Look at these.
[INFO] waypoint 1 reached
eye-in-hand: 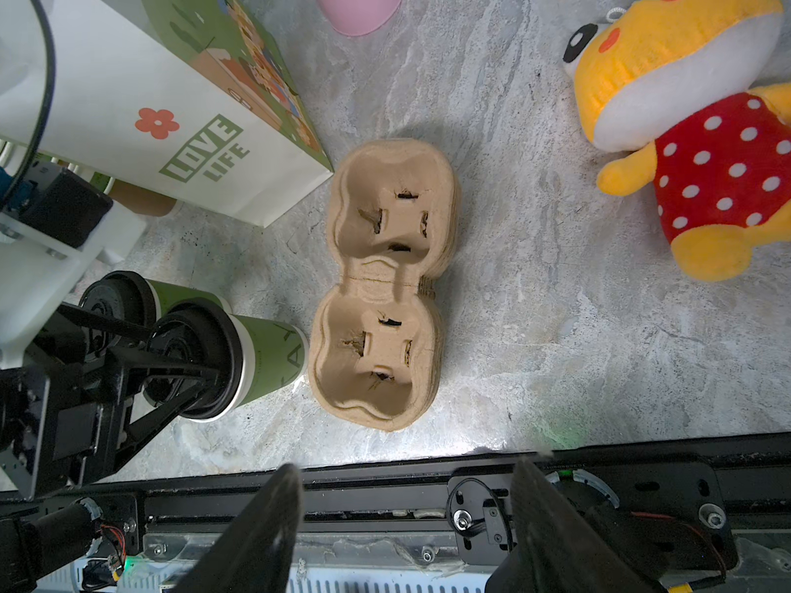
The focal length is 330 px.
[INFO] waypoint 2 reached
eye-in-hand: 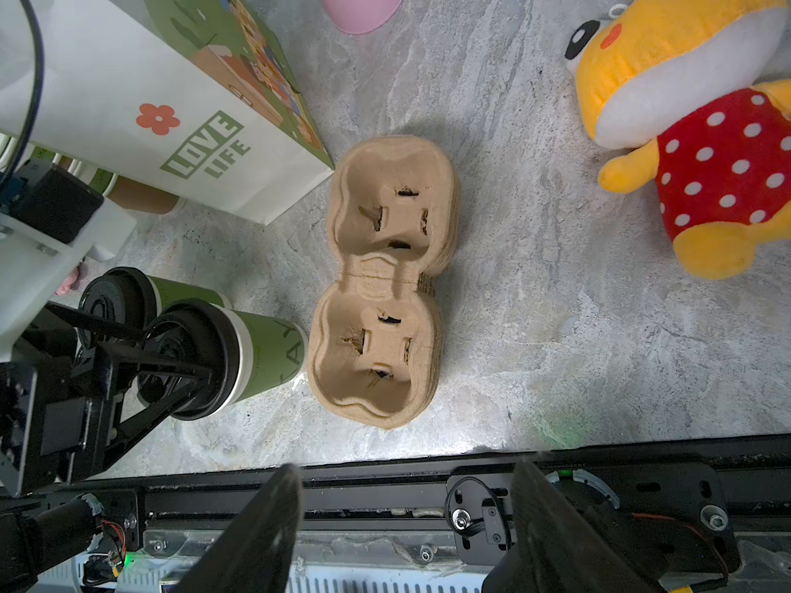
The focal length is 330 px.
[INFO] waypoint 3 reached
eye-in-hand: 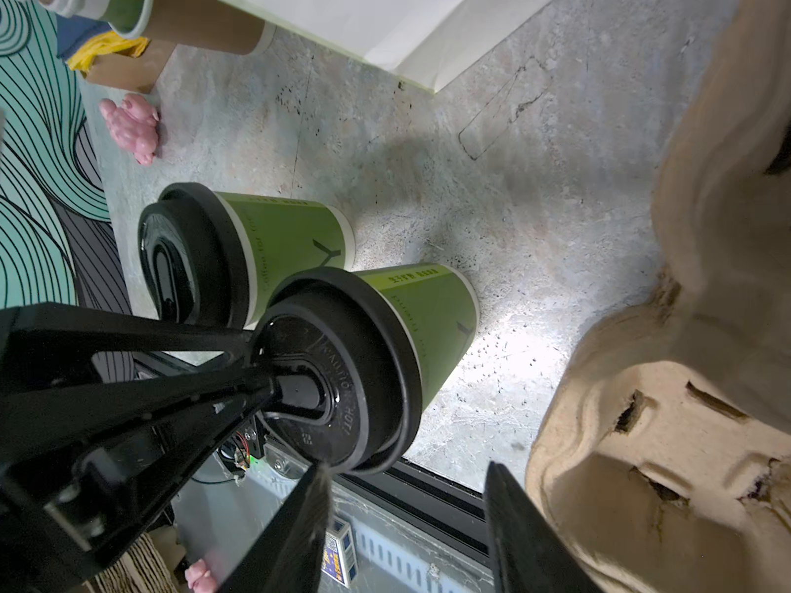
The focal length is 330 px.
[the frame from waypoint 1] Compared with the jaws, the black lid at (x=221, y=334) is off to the left.
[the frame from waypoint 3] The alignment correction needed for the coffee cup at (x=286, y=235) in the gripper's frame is 7 cm to the left and 2 cm up.
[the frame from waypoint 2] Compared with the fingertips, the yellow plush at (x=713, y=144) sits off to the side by 20 cm to the right.
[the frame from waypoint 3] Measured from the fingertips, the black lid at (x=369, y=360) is 4 cm away.
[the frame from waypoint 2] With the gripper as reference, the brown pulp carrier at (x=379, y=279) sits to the left.
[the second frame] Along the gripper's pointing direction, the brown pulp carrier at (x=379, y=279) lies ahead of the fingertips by 18 cm.
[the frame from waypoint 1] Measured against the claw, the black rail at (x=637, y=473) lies right.
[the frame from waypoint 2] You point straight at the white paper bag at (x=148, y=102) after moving 17 cm to the left and 9 cm up.
